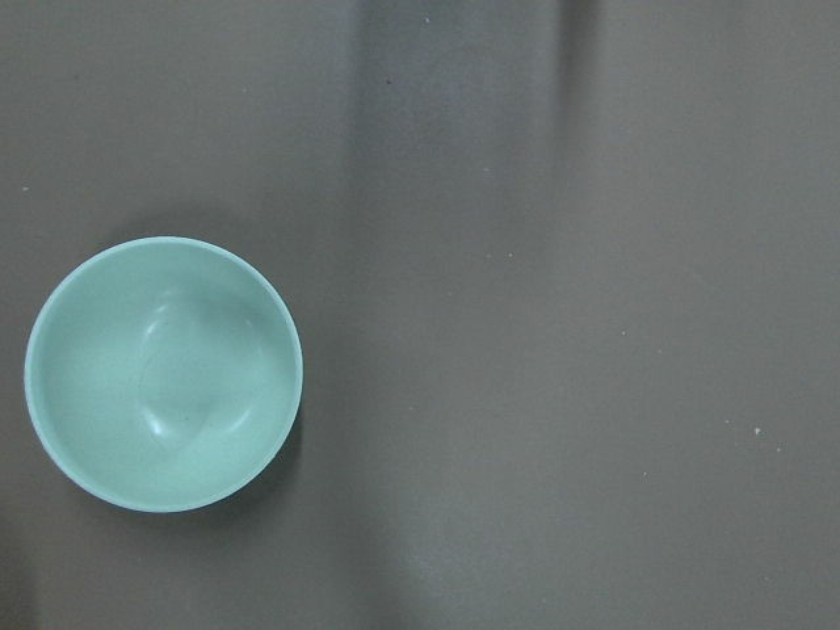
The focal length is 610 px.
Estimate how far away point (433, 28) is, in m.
0.364
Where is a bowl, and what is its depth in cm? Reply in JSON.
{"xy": [164, 368], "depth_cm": 34.6}
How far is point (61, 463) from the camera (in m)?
0.296
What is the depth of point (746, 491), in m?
0.366
